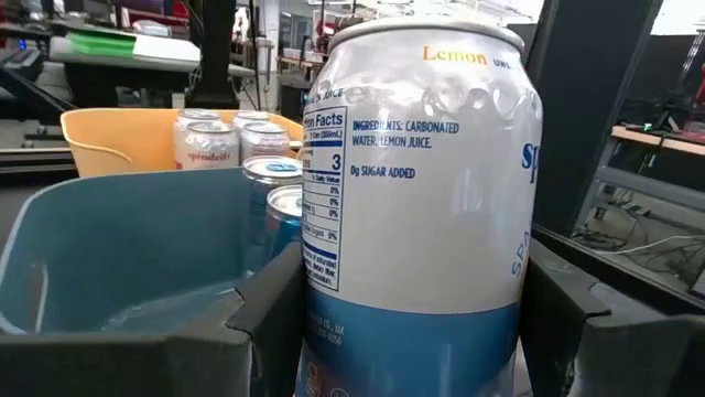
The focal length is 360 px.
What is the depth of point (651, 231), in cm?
275.8
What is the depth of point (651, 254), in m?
2.481
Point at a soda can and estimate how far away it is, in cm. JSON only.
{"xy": [424, 199], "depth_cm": 7.1}
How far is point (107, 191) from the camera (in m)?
0.265
